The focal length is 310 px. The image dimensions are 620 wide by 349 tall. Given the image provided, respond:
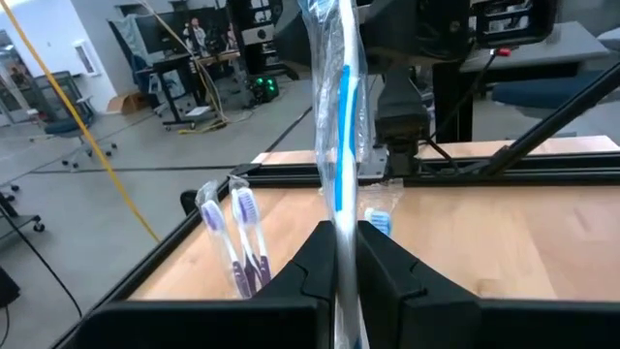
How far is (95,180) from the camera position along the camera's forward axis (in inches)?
131.32

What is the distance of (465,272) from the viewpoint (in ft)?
1.208

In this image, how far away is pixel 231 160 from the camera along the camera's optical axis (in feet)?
10.062

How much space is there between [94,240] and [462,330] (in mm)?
2764

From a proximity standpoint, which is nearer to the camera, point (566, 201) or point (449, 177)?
point (566, 201)

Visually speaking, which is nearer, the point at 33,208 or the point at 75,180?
the point at 33,208

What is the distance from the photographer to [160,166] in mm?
3337

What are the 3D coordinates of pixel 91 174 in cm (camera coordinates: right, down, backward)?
(-250.1, -2.8, -351.5)

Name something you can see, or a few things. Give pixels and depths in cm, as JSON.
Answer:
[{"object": "wrapped toothbrush", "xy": [338, 115], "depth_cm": 11.3}]

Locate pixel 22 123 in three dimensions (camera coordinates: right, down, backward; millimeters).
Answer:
(-4519, -839, -4840)

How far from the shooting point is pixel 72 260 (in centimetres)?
207.8

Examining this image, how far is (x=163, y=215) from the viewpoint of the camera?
7.750 feet

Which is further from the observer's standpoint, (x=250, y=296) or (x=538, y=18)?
(x=250, y=296)

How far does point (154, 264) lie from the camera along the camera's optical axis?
0.490 meters

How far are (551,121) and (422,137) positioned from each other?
0.177 m

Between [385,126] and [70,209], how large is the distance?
3258 mm

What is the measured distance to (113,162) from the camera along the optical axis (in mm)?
3732

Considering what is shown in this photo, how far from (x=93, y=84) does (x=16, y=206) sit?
328.9 centimetres
